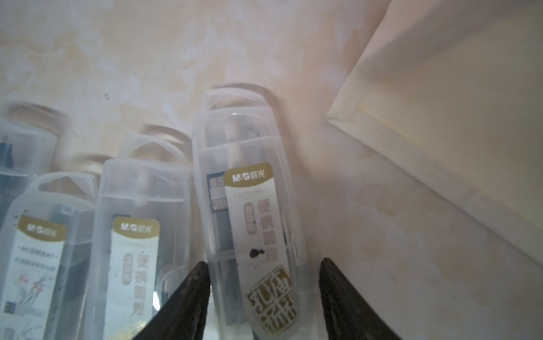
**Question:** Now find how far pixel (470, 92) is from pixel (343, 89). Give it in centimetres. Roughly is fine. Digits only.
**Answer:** 6

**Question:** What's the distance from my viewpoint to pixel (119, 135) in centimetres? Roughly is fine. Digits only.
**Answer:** 11

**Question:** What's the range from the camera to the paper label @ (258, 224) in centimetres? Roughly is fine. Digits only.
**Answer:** 9

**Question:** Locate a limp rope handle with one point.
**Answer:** not visible

